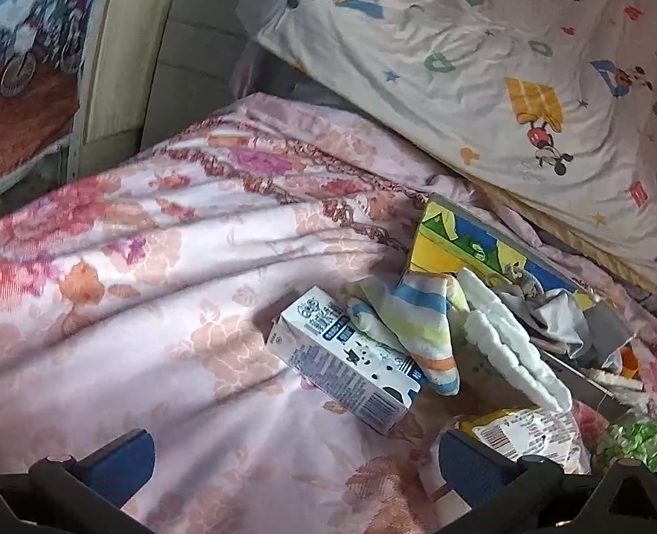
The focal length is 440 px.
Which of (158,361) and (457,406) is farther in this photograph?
(457,406)

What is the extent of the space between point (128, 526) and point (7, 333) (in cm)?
24.2

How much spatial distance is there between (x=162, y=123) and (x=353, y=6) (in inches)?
29.94

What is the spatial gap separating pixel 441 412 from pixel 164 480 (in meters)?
0.217

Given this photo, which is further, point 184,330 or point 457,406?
point 457,406

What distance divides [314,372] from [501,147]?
54.9 centimetres

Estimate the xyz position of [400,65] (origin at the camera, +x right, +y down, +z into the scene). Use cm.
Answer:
(12.3, -33.8, 68.0)

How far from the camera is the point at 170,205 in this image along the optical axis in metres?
0.413

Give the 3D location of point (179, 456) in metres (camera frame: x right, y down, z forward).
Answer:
(-0.085, 0.106, 0.224)

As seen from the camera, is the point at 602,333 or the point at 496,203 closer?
the point at 602,333

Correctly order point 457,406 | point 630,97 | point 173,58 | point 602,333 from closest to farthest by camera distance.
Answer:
point 457,406, point 602,333, point 630,97, point 173,58

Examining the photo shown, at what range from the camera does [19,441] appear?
182mm

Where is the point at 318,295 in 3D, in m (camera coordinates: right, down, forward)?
(-0.008, 0.023, 0.350)

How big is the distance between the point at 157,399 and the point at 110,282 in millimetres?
104

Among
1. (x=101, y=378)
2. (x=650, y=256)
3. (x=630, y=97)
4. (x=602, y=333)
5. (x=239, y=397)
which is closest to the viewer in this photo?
(x=101, y=378)

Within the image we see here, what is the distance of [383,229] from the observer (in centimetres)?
55.2

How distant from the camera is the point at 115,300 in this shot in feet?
0.969

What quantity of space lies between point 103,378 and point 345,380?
16.5 centimetres

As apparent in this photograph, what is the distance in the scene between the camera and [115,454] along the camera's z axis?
3.96 inches

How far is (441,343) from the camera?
0.299 metres

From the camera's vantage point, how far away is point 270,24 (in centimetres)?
69.2

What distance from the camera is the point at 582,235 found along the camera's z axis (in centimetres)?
68.7

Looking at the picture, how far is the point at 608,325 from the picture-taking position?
422 millimetres
